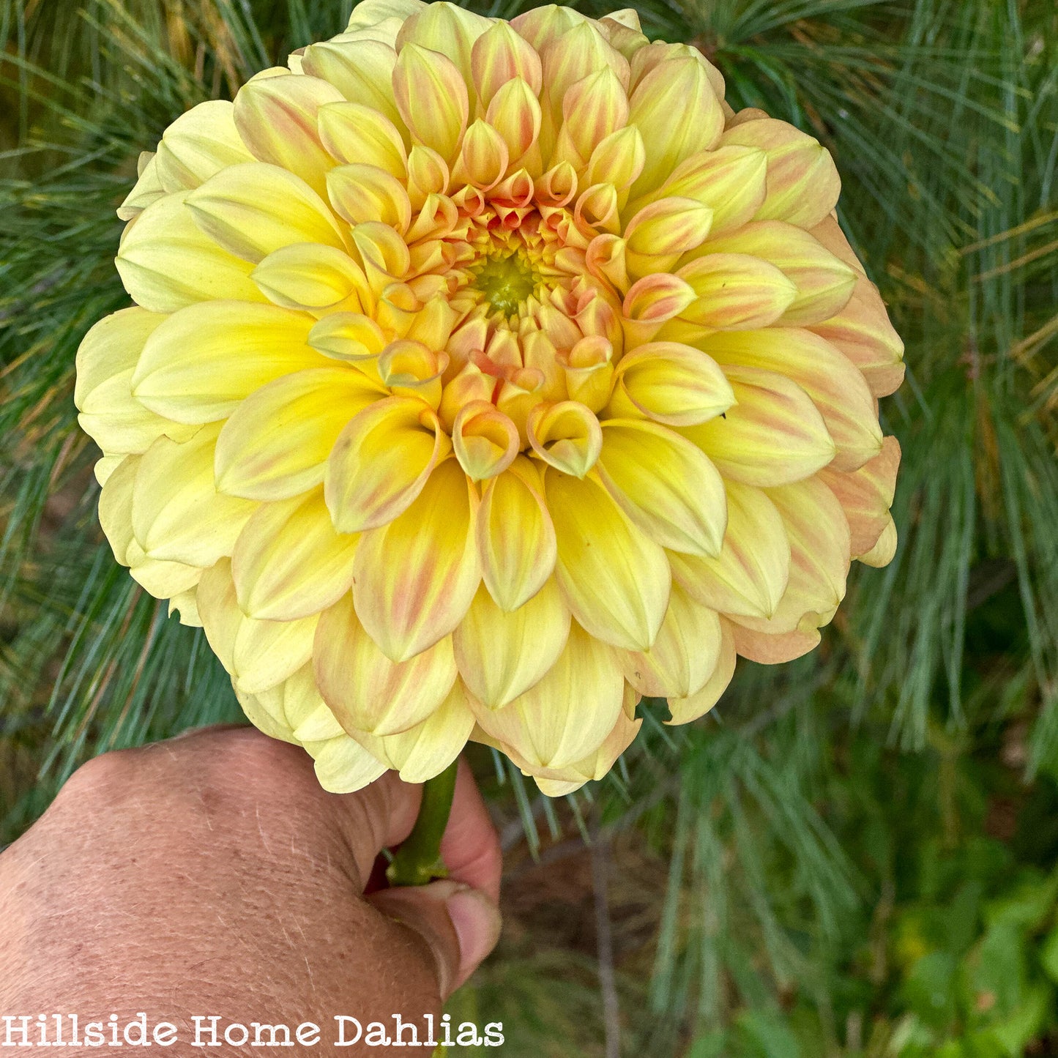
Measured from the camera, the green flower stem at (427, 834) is 36.7 centimetres away.
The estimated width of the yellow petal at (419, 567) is 2.5 centimetres.
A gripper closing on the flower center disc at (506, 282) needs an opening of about 1.3 centimetres.
